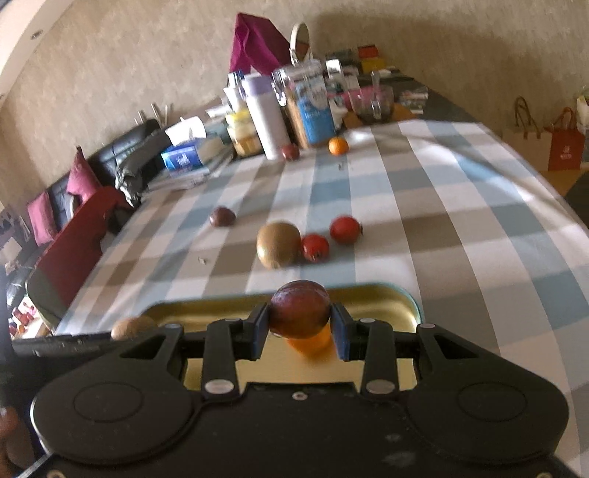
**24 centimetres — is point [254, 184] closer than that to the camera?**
No

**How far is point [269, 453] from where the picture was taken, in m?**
0.038 metres, roughly.

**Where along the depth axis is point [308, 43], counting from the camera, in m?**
Estimated at 0.819 metres.

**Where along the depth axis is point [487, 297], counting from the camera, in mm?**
That's 216 millimetres.

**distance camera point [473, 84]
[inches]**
49.2 inches.

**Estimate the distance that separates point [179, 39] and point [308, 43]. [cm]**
Around 109.2 centimetres, point to point.

